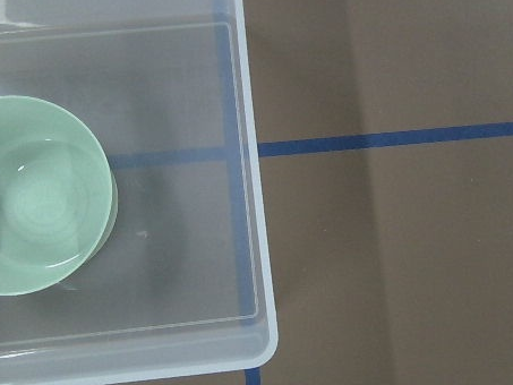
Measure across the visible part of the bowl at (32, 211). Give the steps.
True size: about 11.9 cm
Edge pixels: (40, 100), (40, 290)
Size in the image = 290 - 100 = 190 px
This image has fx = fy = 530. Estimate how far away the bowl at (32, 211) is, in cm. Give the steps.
Depth = focal length * true size / size in the image = 530 * 11.9 / 190 = 33.2 cm
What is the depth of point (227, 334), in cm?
36.0
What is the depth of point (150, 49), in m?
0.37
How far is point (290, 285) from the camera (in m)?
0.36
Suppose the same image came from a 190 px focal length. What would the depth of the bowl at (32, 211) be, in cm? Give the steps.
Depth = focal length * true size / size in the image = 190 * 11.9 / 190 = 11.9 cm
